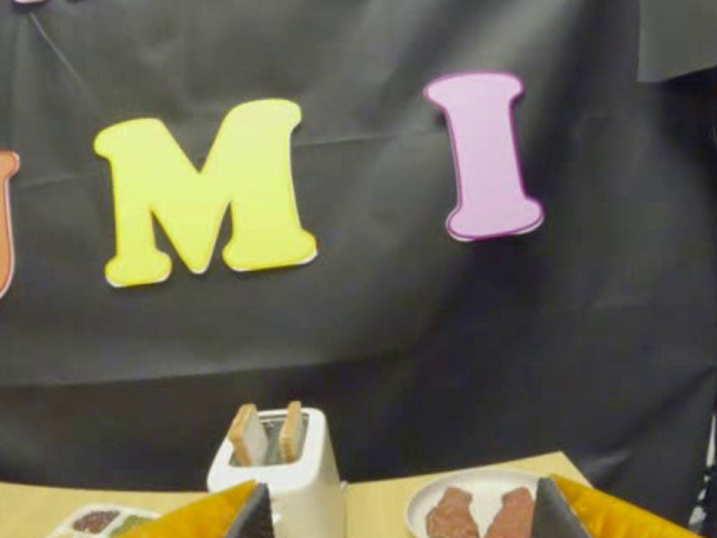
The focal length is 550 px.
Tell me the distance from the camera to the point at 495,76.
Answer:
Somewhere near 86.4 cm.
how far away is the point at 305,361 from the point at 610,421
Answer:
~58.2 cm
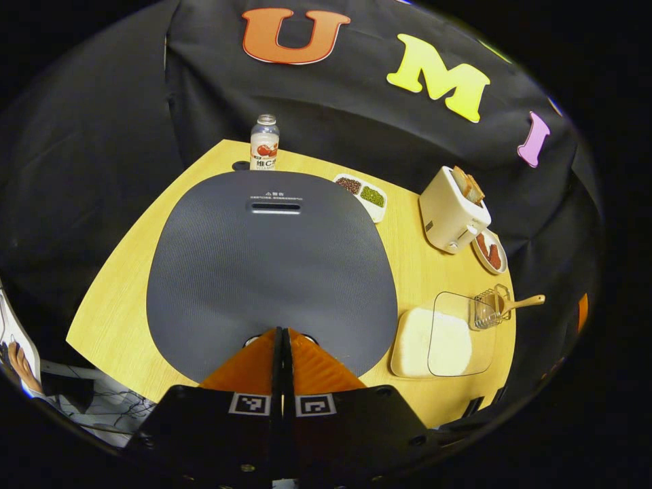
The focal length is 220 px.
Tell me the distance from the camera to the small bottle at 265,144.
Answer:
Somewhere near 39.2 cm.
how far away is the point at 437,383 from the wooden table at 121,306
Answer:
~56.8 cm
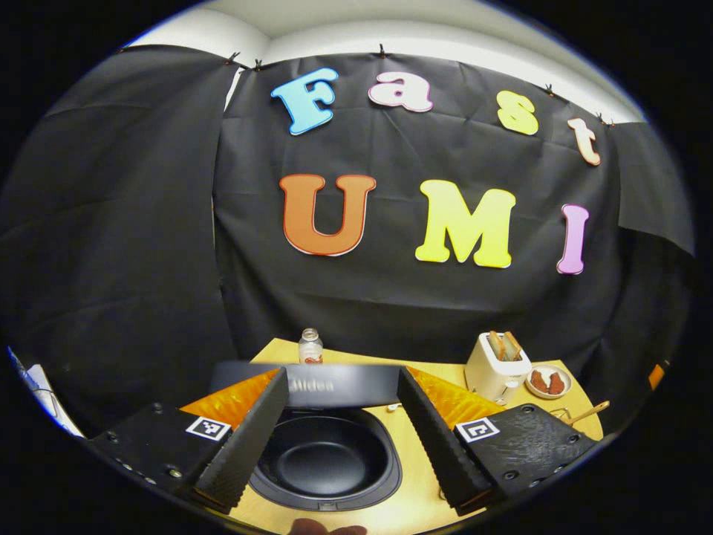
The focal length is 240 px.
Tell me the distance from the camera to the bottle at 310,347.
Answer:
Somewhere near 51.6 cm.
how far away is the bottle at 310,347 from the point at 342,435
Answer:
~25.5 cm
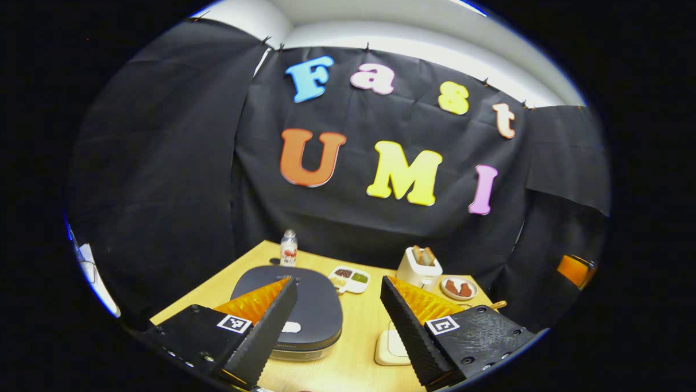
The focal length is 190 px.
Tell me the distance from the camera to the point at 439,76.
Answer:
Somewhere near 74.2 cm.
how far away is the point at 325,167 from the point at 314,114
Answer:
~32.9 cm
